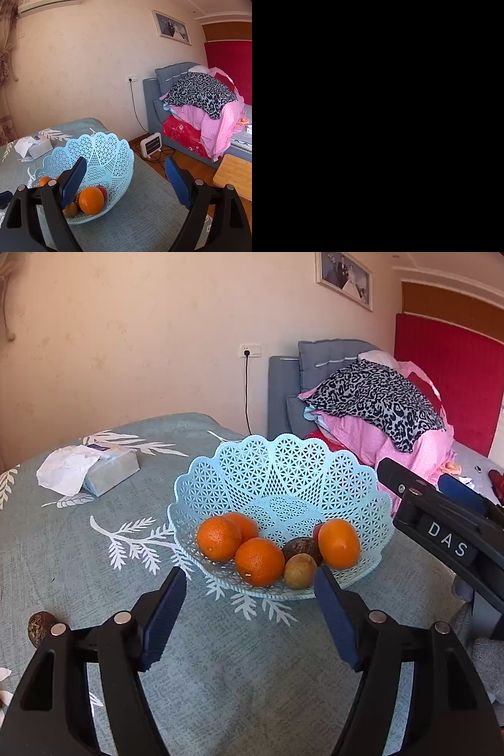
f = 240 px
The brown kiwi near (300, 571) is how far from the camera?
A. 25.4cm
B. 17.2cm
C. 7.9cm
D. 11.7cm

B

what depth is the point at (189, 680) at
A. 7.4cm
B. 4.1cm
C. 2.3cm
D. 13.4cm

D

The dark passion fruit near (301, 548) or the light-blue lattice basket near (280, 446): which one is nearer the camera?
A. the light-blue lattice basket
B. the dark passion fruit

B

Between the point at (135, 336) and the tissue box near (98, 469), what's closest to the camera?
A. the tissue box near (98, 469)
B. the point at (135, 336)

A

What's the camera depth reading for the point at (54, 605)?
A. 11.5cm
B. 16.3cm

B

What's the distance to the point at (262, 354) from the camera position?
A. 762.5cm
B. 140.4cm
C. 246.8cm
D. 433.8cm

B

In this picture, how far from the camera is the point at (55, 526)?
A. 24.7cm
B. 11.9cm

A

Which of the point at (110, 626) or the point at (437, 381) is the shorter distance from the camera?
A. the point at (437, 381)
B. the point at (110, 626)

B

